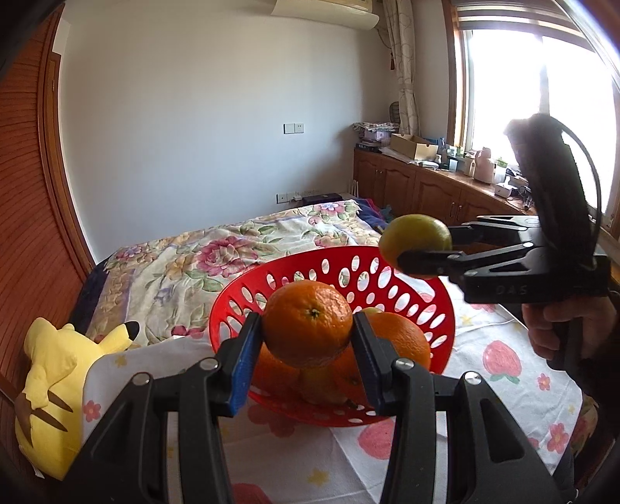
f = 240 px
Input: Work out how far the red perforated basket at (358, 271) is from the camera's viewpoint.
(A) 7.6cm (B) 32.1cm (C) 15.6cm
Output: B
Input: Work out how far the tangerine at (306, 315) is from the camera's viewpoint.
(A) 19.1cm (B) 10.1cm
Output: B
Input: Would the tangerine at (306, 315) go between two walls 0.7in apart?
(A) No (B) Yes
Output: A
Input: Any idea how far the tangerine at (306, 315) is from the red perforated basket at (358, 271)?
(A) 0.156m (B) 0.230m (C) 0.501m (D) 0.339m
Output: B
